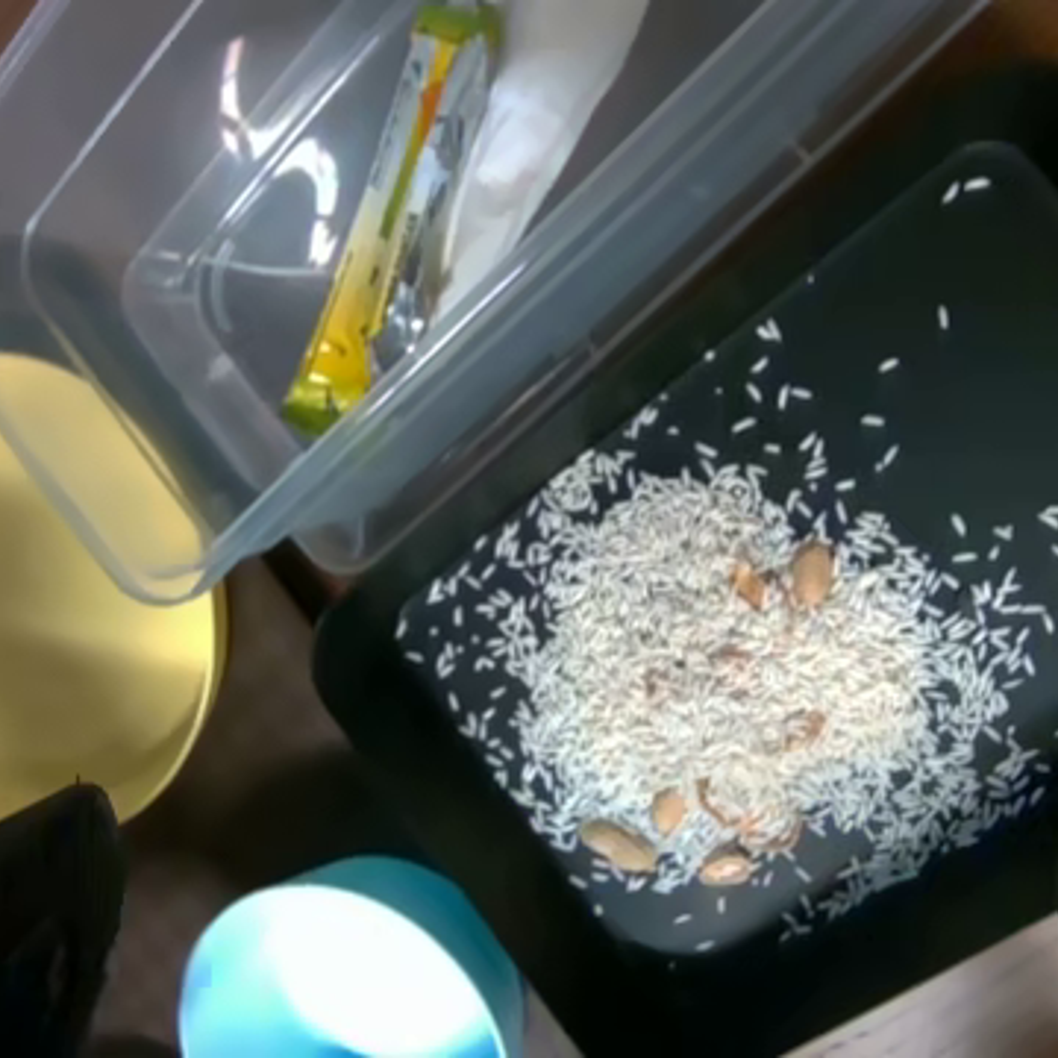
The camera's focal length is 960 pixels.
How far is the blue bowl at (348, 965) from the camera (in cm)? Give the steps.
True size ≈ 10.8 cm
Edge pixels: (192, 958), (509, 958)
Size in pixels = 509 − 192 = 317 px
Depth = focal length × true size / size in pixels = 960 × 10.8 / 317 = 32.7 cm
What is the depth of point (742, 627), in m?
0.294
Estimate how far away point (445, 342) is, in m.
0.221
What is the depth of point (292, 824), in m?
0.355
